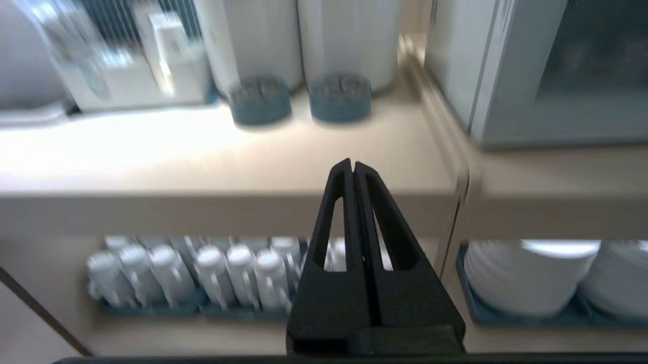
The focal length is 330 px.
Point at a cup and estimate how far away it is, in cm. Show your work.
Location: (210, 263)
Edge pixels: (200, 282), (228, 274)
Apparent size = √((228 − 200)² + (282 − 274)²) = 29 px
Physical size ≈ 7.3 cm
Depth = focal length × physical size / apparent size = 330 × 7.3 / 29 = 83.1 cm
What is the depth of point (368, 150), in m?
0.531
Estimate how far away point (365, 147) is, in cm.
53.8
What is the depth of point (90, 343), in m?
0.838
